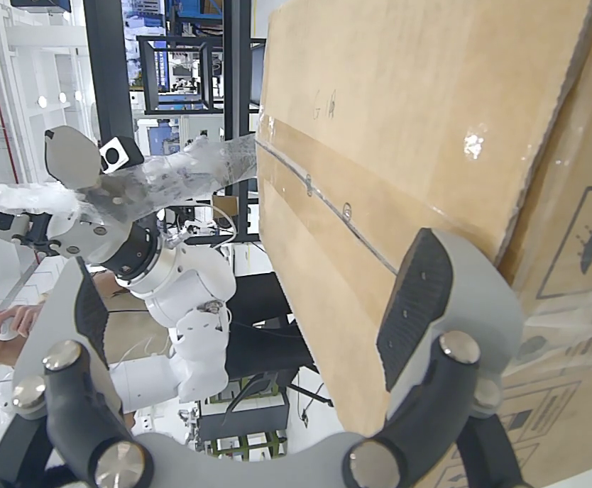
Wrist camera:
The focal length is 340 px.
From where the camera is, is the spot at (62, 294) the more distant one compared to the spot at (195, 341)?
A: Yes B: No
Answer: B
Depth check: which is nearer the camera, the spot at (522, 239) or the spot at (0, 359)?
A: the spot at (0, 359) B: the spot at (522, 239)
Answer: B
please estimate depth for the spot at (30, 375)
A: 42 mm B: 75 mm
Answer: B
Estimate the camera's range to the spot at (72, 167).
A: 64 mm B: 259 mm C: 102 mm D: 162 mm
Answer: B
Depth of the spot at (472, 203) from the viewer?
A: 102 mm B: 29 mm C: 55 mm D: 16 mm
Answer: A
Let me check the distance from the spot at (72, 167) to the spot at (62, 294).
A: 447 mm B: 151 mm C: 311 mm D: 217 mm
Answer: D
